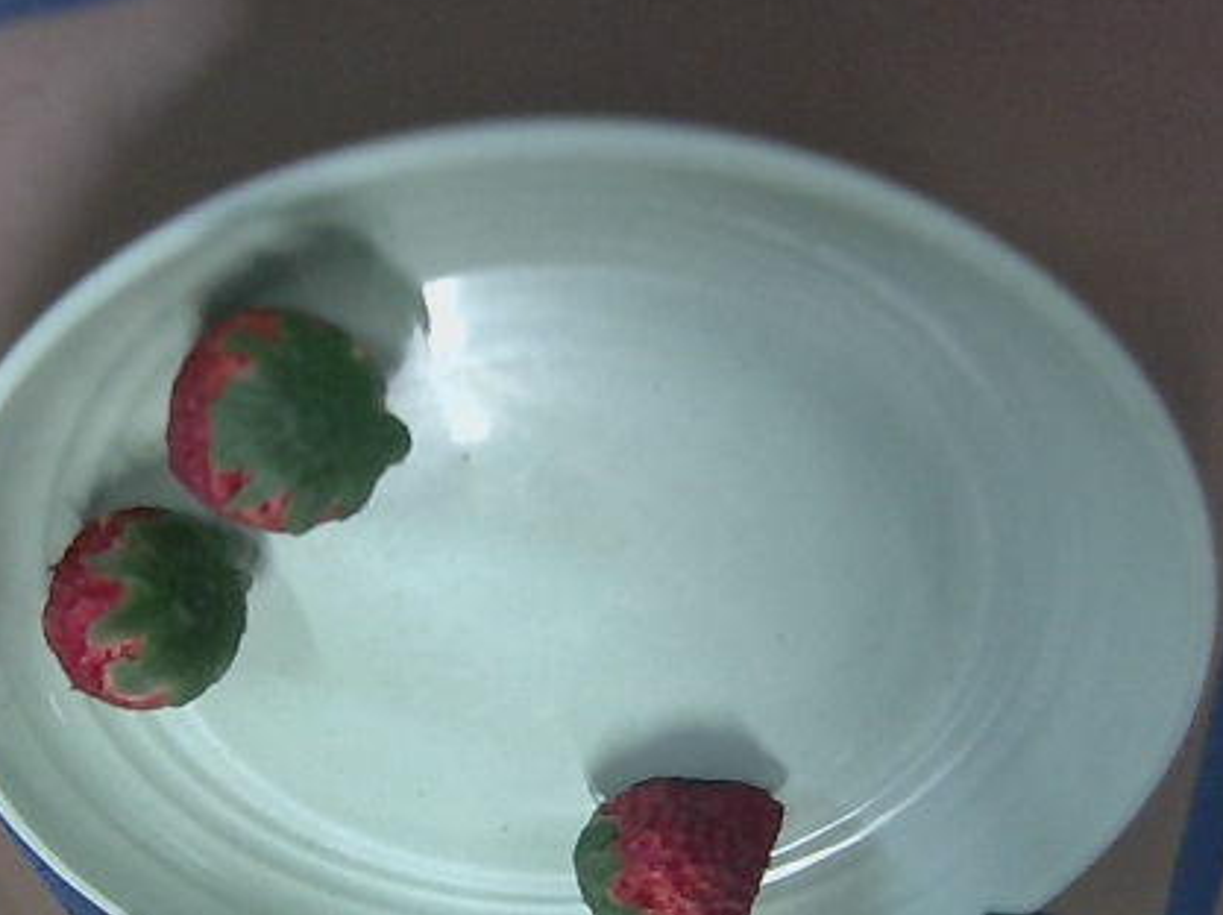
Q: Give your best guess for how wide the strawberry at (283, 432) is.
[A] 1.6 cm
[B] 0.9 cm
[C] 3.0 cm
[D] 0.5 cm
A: C
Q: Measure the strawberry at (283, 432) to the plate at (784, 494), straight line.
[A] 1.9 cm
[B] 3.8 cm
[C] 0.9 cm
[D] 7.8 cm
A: D
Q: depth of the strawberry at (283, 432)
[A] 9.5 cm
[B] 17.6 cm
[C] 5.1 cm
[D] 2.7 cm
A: B
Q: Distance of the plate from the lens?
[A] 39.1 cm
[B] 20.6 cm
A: B
